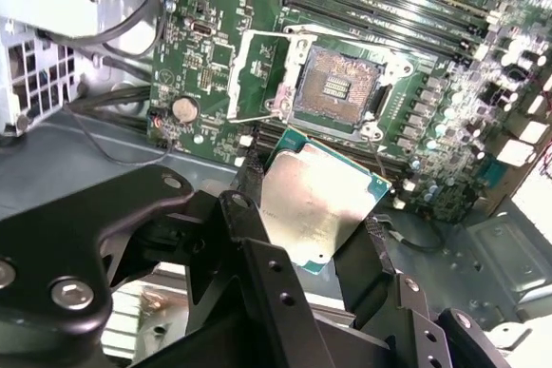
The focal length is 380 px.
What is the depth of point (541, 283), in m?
0.242
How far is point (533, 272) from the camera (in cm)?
25.2
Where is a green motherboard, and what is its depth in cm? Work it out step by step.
Pixel: (409, 86)
Opposite edges: (150, 110), (536, 110)
Apparent span = 536 - 150 = 386 px
Actual span ≈ 30.5 cm
Depth = focal length · actual span / apparent span = 380 · 30.5 / 386 = 30.0 cm
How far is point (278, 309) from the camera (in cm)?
7.7
